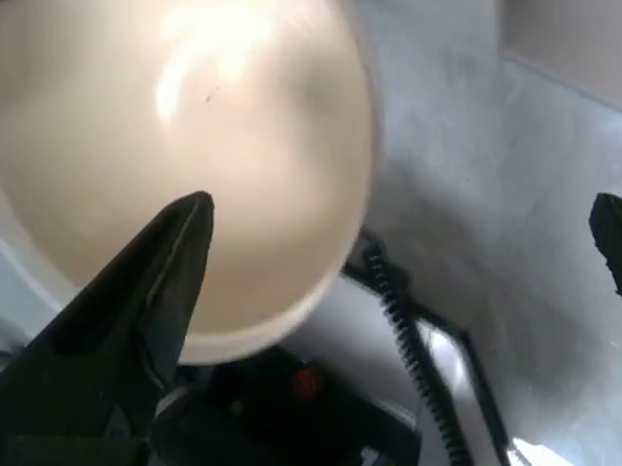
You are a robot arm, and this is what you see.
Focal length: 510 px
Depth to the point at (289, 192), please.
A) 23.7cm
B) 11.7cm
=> A
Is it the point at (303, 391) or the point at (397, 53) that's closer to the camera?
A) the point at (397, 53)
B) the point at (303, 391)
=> B
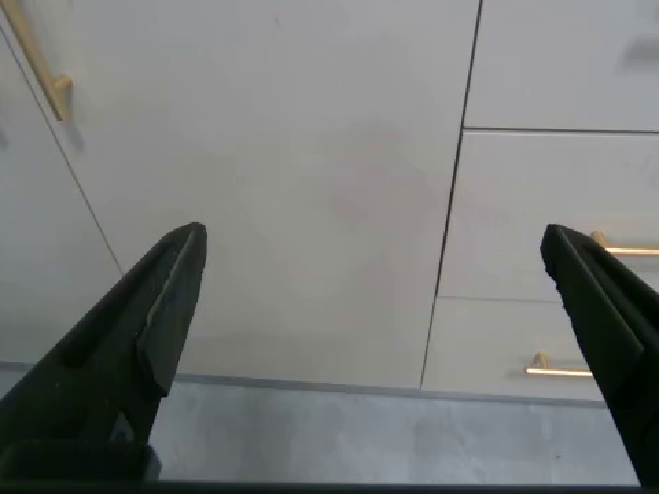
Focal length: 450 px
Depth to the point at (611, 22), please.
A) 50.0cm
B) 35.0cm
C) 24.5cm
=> B
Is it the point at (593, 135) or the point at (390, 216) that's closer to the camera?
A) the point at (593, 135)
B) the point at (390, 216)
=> A
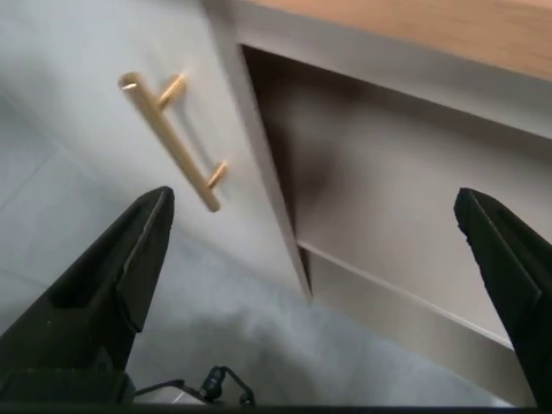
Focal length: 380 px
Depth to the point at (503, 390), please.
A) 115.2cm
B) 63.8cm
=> B
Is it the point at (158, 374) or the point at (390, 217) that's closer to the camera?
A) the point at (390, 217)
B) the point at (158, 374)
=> A
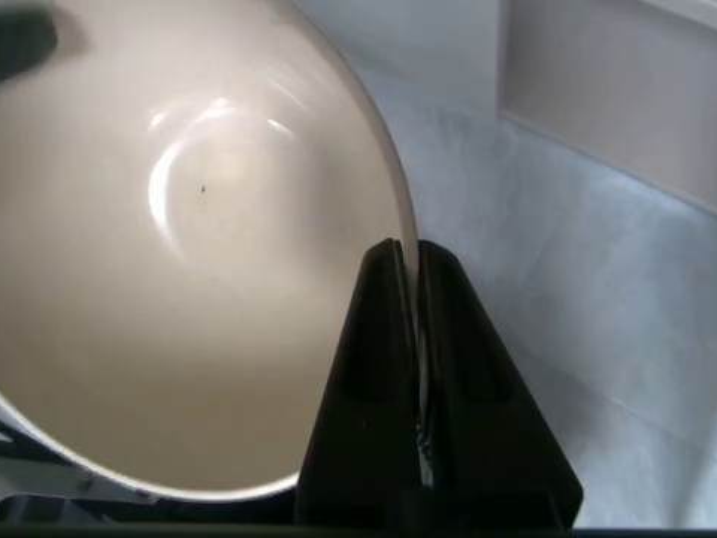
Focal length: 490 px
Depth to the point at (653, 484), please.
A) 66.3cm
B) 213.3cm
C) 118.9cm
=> A
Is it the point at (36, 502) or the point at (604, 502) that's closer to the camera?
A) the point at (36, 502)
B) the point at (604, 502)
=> A
